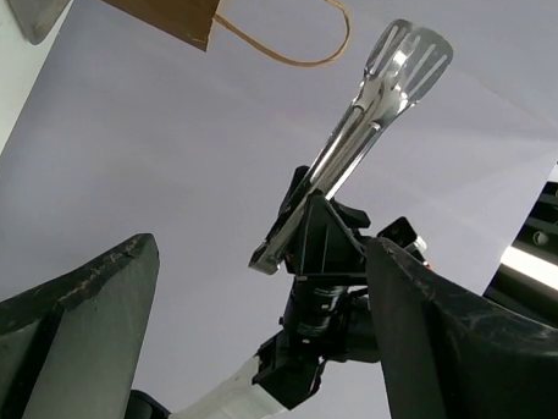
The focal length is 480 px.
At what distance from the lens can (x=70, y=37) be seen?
0.813m

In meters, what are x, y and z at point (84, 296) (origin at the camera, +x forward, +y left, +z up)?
(0.094, 0.038, -0.017)

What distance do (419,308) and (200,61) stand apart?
82.9 cm

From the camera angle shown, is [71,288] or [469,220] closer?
[71,288]

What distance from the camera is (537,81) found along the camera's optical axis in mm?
812

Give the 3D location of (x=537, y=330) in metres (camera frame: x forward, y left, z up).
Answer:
(0.078, -0.042, -0.020)

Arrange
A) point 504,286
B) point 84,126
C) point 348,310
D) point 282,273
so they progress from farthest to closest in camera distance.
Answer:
1. point 504,286
2. point 282,273
3. point 84,126
4. point 348,310

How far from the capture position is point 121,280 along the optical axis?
11.4cm

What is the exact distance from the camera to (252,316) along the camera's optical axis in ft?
3.056

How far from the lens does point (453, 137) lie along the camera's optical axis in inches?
36.85

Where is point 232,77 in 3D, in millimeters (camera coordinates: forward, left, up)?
(867, 85, 241)

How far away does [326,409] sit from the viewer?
96.4cm

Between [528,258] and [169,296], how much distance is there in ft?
7.086

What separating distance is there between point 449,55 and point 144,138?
61.6cm

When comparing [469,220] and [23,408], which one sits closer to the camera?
[23,408]

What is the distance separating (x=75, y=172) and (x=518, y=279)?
2.313 metres

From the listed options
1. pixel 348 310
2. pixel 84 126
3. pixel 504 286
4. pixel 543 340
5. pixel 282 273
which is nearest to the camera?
pixel 543 340

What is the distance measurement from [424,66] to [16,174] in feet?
2.442

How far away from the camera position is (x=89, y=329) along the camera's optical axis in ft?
0.315

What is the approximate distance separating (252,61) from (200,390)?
0.634 metres

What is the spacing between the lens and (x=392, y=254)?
12.4 centimetres

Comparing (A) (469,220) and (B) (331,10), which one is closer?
(B) (331,10)

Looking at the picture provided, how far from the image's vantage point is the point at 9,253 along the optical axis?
86.8 cm
